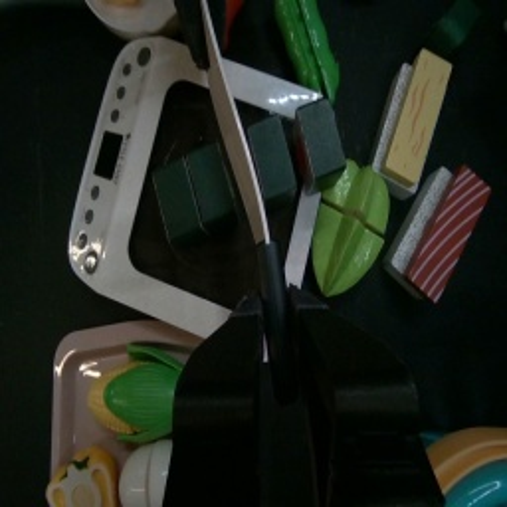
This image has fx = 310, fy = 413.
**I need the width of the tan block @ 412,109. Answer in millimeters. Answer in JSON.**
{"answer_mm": 41}

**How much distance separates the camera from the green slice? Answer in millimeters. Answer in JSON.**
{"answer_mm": 233}

